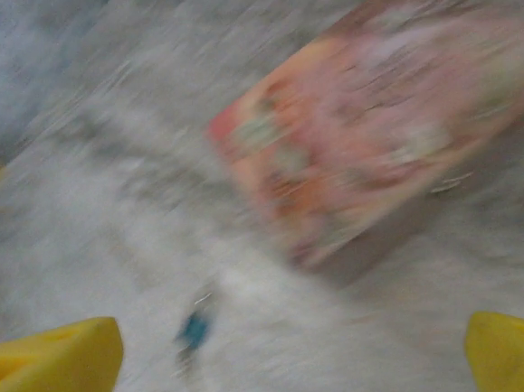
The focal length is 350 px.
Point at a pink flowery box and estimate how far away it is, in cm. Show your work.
Location: (380, 119)
Endpoints: (260, 215), (520, 15)
Size in the image = √((520 - 260)² + (215 - 15)²) = 328 px
True size ≈ 24.1 cm
Distance = focal length × true size / size in the image = 350 × 24.1 / 328 = 25.7 cm
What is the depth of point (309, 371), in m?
0.29
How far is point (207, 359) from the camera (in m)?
0.32
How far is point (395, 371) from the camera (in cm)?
26.5
